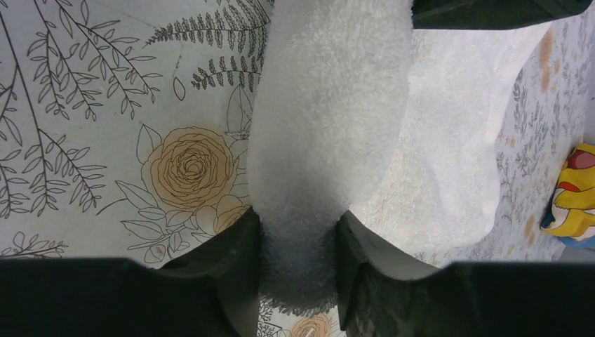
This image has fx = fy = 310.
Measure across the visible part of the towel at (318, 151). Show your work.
True span ~ 5.8 cm
Edge pixels: (249, 139), (388, 163)
Span in the image = sqrt((388 - 249)**2 + (163 - 139)**2) = 141 px
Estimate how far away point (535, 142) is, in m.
0.407
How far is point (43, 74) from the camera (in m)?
0.102
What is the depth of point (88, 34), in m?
0.106
